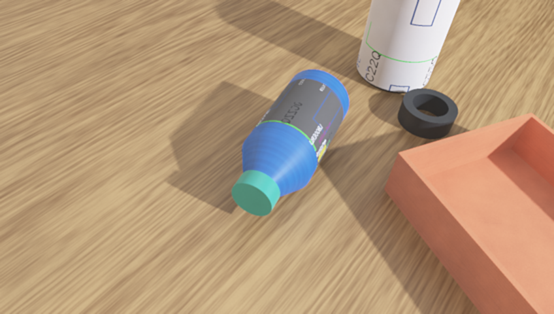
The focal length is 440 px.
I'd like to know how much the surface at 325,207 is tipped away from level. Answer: 0°
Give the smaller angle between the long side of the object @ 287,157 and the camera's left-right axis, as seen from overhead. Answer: 65°
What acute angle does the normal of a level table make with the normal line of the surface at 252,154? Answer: 49°
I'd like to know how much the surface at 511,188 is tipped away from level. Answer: 0°
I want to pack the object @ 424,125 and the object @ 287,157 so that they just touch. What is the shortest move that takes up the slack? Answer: 0.06 m
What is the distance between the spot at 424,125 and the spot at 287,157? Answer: 0.15 m
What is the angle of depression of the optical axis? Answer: 46°
